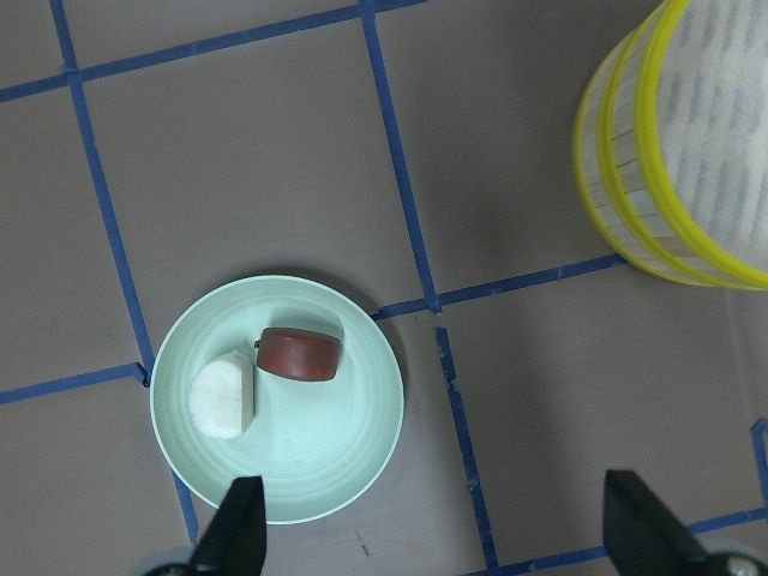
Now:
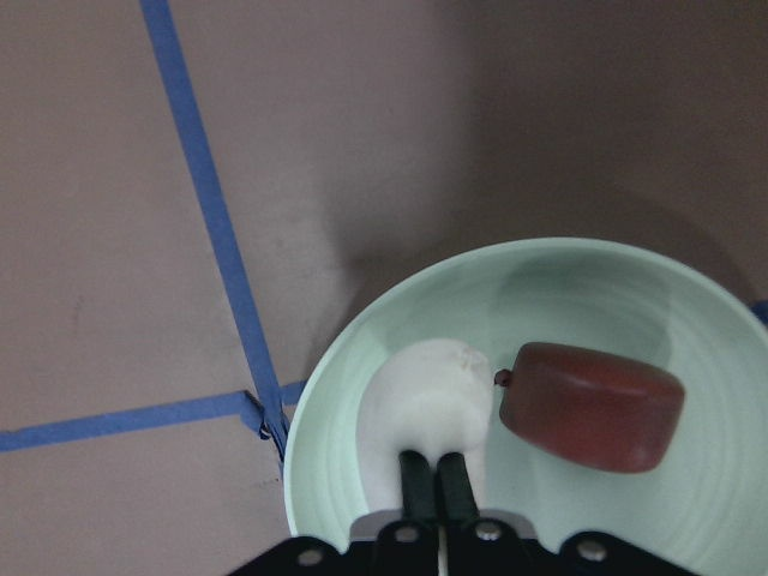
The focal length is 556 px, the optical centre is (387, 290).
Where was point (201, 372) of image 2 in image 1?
[114, 352]
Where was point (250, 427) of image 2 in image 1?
[139, 382]
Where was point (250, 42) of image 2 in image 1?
[144, 192]
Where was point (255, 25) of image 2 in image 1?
[146, 185]
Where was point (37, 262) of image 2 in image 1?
[34, 295]
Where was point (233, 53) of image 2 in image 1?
[136, 197]
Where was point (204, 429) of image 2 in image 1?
[114, 384]
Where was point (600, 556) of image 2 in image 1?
on the gripper
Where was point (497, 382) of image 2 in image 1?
[255, 346]
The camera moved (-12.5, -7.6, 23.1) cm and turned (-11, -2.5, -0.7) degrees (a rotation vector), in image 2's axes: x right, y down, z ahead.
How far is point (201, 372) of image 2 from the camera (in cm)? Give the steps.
In image 1: (114, 352)
Lens distortion: small
Without the rotation = (114, 352) rotated by (11, 2.5, 0.7) degrees = (144, 242)
Parallax in y = 242 − 372 = -130 px
Pixels from centre = 242 − 290 = -48 px
Depth = (focal length × move down − pixels from centre × move ahead) ÷ parallax = (556 × (-7.6) − (-48) × 23.1) ÷ (-130) = (-4225.6 − (-1108.8)) ÷ (-130) = -3116.8 ÷ (-130) = 24.0 cm
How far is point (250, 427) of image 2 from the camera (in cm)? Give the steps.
In image 1: (139, 382)
Lens distortion: small
Without the rotation = (139, 382) rotated by (11, 2.5, 0.7) degrees = (170, 271)
Parallax in y = 271 − 427 = -156 px
Pixels from centre = 271 − 290 = -19 px
Depth = (focal length × move down − pixels from centre × move ahead) ÷ parallax = (556 × (-7.6) − (-19) × 23.1) ÷ (-156) = (-4225.6 − (-438.9)) ÷ (-156) = -3786.7 ÷ (-156) = 24.3 cm
